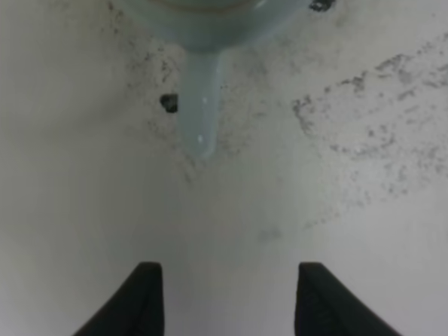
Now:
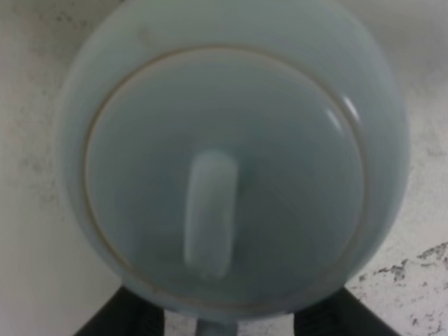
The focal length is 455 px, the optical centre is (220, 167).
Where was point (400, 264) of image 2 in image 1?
[361, 78]
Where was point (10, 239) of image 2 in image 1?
[19, 49]
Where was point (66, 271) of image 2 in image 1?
[69, 82]
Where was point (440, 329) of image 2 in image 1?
[392, 141]
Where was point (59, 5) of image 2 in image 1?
out of view
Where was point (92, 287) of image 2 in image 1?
[92, 99]
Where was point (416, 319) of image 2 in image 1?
[371, 131]
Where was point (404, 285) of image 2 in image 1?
[363, 98]
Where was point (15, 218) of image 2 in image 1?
[24, 27]
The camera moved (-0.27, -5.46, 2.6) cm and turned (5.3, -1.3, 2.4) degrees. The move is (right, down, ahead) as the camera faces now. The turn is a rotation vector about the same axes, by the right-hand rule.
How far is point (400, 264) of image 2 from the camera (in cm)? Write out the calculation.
Match in image 1: (361, 78)
Lens distortion: small
With the camera's turn undone = (361, 78) rotated by (-5.3, 1.3, -2.4) degrees = (367, 115)
Disparity in y = 115 − 264 = -149 px
Pixels from centre = 115 − 167 = -52 px
Depth = (focal length × move down − pixels from centre × move ahead) / disparity = (455 × (-5.46) − (-52) × 2.6) / (-149) = (-2484.3 − (-135.2)) / (-149) = -2349.1 / (-149) = 15.8 cm
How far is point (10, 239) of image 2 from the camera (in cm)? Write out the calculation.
Match in image 1: (19, 49)
Lens distortion: small
With the camera's turn undone = (19, 49) rotated by (-5.3, 1.3, -2.4) degrees = (31, 102)
Disparity in y = 102 − 239 = -137 px
Pixels from centre = 102 − 167 = -65 px
Depth = (focal length × move down − pixels from centre × move ahead) / disparity = (455 × (-5.46) − (-65) × 2.6) / (-137) = (-2484.3 − (-169)) / (-137) = -2315.3 / (-137) = 16.9 cm
